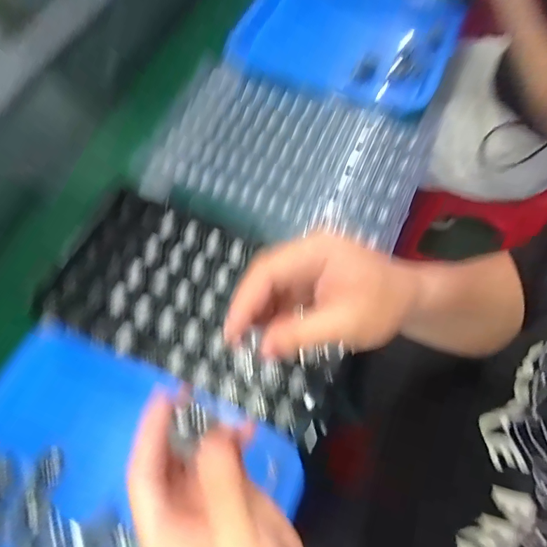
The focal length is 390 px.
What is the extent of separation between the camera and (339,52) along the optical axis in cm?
108.3

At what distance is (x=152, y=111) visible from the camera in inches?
71.05

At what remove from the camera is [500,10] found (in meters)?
0.733

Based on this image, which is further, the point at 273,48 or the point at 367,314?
the point at 273,48

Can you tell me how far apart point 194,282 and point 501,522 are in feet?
1.195

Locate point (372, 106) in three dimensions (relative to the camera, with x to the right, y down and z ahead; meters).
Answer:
(0.148, -0.248, 0.591)

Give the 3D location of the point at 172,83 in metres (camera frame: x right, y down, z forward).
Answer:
(-0.433, -0.810, 1.693)

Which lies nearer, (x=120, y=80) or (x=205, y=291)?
(x=205, y=291)

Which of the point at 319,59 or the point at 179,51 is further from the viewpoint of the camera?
the point at 179,51

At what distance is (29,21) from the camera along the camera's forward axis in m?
1.432

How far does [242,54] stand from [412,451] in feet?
3.968

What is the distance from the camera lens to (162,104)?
1.779 meters

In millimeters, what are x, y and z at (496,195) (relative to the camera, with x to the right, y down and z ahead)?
(453, -159, 800)

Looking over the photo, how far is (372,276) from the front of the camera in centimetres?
26.2

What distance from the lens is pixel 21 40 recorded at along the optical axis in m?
1.486

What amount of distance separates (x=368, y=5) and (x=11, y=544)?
3.331 feet

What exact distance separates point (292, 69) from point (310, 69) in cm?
6.0

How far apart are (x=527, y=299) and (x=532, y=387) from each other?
9.3 centimetres

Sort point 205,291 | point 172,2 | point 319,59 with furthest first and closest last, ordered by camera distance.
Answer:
point 172,2
point 319,59
point 205,291

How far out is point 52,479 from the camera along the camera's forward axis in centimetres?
40.0

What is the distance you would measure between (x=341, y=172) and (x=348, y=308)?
0.327m

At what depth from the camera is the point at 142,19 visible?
1447 mm

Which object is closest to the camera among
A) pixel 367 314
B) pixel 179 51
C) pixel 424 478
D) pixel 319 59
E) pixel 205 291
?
pixel 367 314
